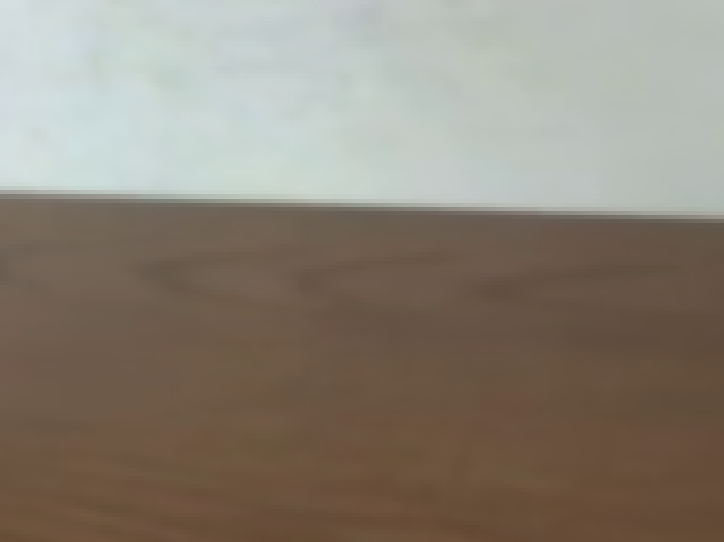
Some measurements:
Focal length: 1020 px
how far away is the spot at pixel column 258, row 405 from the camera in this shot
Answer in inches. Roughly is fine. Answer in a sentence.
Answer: I'd say 18 in.
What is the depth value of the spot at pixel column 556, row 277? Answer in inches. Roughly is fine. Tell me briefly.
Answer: Looks like 21 in.
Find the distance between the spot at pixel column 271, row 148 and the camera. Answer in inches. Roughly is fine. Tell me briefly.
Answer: 26 in.
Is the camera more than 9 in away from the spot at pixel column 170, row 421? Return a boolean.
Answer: true
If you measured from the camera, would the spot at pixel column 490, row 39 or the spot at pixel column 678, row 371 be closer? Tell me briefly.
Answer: the spot at pixel column 678, row 371
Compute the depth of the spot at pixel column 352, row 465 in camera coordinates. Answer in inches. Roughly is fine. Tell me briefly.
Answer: 16 in from the camera.
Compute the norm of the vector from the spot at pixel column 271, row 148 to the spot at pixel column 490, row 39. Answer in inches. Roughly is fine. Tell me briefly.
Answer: Approximately 6 in.
